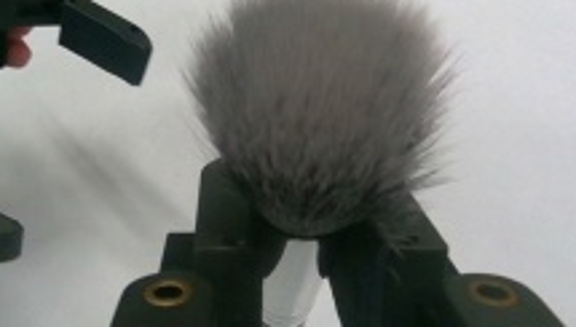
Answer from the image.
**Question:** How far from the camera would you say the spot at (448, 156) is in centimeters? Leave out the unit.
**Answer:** 26.7

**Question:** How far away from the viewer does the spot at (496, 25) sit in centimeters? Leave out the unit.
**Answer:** 31.5

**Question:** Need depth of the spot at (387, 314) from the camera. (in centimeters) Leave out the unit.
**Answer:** 7.9

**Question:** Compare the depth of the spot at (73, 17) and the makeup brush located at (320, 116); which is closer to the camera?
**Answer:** makeup brush located at (320, 116)

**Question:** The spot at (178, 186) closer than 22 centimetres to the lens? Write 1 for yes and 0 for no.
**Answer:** 0

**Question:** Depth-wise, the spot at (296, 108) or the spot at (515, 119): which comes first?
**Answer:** spot at (296, 108)

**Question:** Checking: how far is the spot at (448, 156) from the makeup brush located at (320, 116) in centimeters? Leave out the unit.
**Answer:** 19.9

